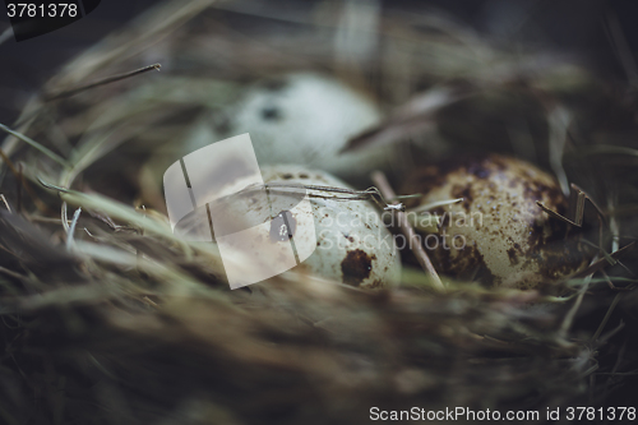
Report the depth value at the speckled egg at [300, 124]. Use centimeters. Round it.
~8 centimeters
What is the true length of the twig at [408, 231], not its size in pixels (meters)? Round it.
~0.02 meters
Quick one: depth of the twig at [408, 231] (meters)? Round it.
~0.06 meters
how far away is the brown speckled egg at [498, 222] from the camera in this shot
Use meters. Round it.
~0.06 meters
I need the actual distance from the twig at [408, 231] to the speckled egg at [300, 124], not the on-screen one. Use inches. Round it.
~1 inch
